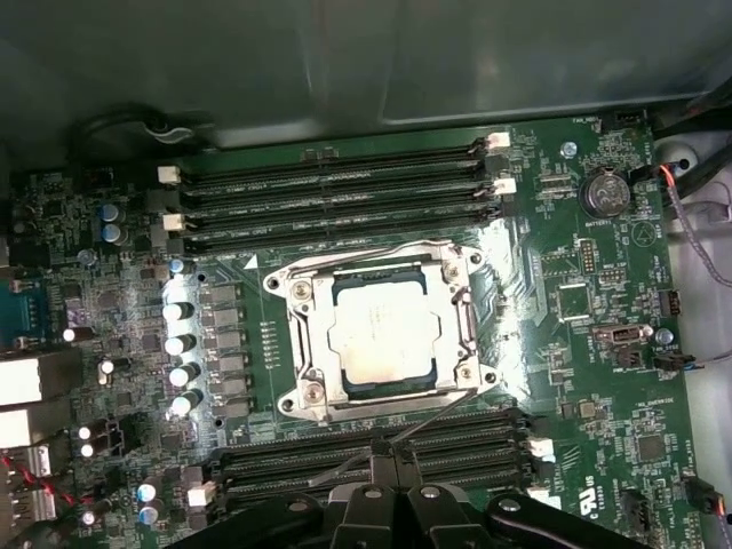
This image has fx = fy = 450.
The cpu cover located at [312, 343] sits 202 mm from the camera.
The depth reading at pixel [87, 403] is 202 mm.
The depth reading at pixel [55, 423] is 190 mm.
